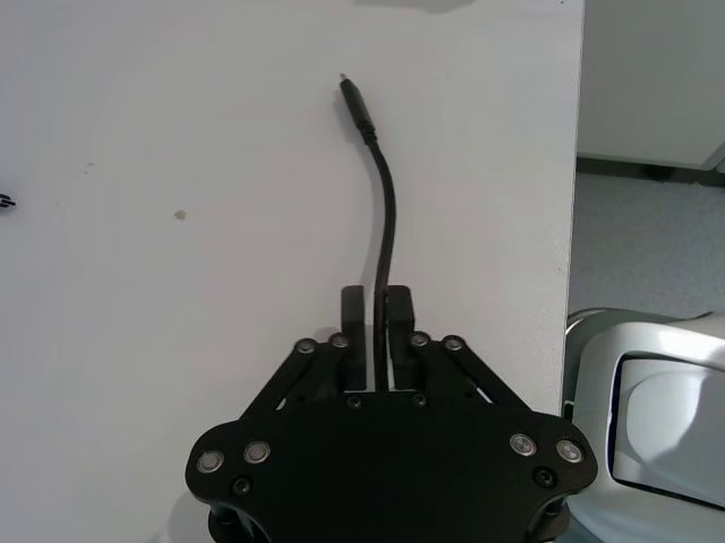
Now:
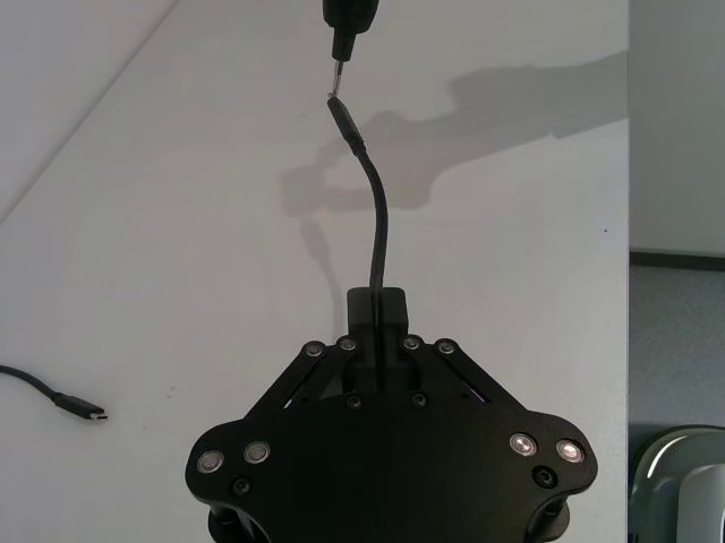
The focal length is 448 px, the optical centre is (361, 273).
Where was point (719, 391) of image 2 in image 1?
[618, 282]
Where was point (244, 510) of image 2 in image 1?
on the gripper
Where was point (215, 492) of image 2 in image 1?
on the gripper
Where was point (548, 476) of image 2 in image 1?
on the gripper
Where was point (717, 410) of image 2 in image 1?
[614, 297]
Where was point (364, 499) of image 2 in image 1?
on the gripper
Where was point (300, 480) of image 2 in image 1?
on the gripper
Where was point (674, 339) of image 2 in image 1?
[586, 237]
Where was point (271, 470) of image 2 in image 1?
on the gripper
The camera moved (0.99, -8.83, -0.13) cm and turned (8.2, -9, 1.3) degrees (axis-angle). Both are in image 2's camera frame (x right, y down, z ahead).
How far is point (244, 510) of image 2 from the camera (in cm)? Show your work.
In image 1: it moves with the camera, so can't triangulate
Depth by eye ≈ 9.6 cm
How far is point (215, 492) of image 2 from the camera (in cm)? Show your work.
In image 1: it moves with the camera, so can't triangulate
Depth by eye ≈ 10.0 cm
